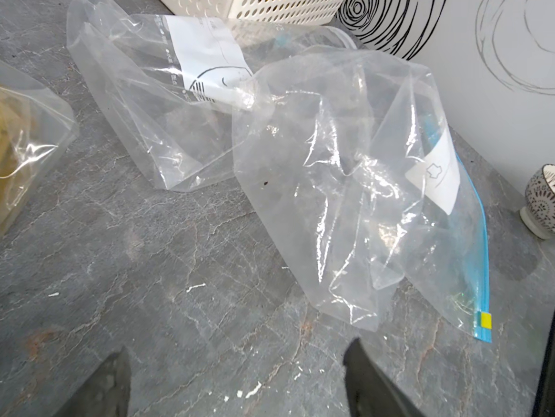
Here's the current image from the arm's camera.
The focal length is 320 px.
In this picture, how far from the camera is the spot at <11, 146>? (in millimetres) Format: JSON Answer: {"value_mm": 130}
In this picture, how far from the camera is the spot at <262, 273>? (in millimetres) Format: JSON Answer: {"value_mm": 265}
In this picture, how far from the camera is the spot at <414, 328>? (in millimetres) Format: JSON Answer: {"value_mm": 313}
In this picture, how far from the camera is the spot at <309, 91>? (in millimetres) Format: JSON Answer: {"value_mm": 223}
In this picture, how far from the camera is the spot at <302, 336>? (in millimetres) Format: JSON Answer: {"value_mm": 256}
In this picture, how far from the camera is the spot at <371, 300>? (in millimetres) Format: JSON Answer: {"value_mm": 206}
